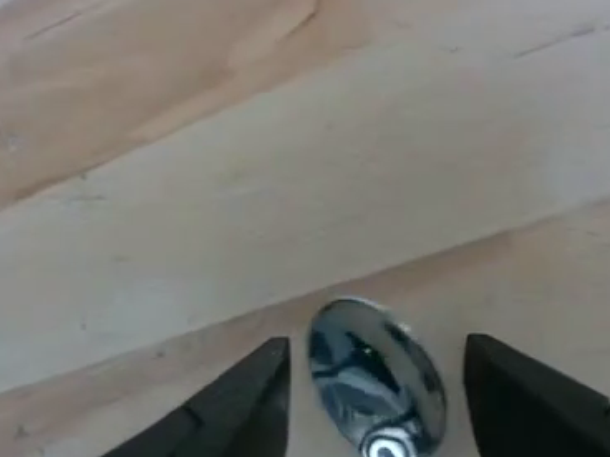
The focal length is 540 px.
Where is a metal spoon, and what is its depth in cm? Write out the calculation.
Pixel: (373, 394)
Opposite edges: (343, 436), (446, 399)
Size in pixels = √((446 - 343)² + (436 - 399)²) = 109 px
True size ≈ 2.3 cm
Depth = focal length · true size / size in pixels = 540 · 2.3 / 109 = 11.4 cm
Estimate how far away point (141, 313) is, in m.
0.123
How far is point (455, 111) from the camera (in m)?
0.101
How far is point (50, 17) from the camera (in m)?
0.117
